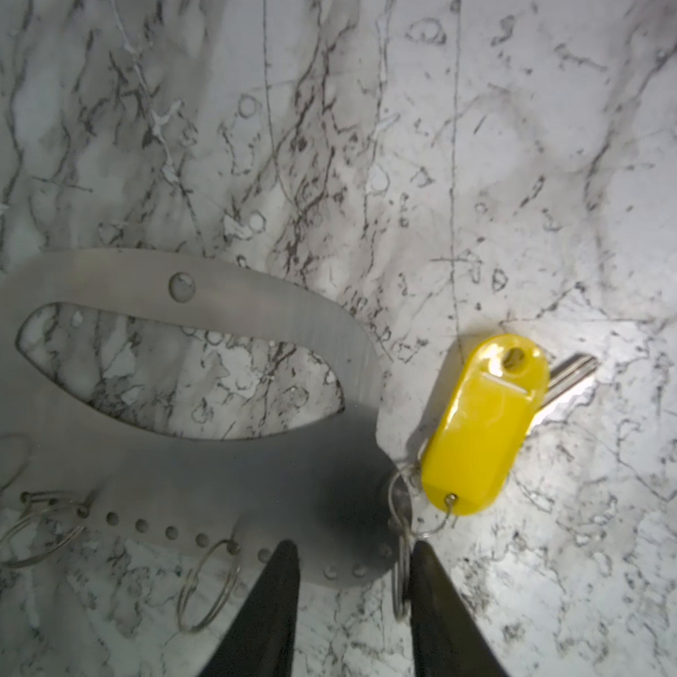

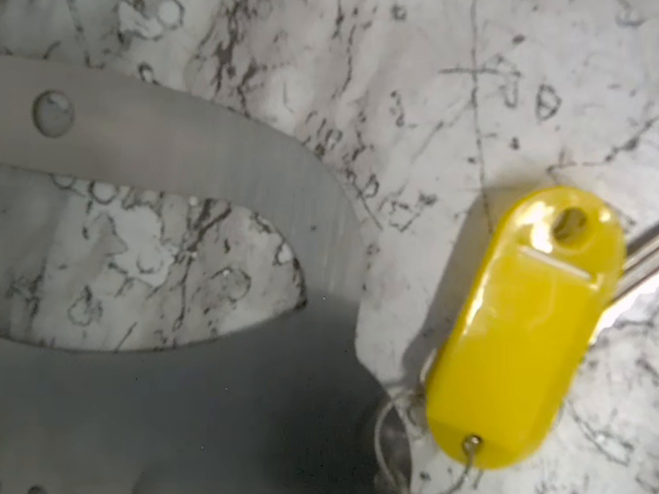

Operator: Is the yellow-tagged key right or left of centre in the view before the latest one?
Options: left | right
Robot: right
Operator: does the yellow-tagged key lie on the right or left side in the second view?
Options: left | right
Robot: right
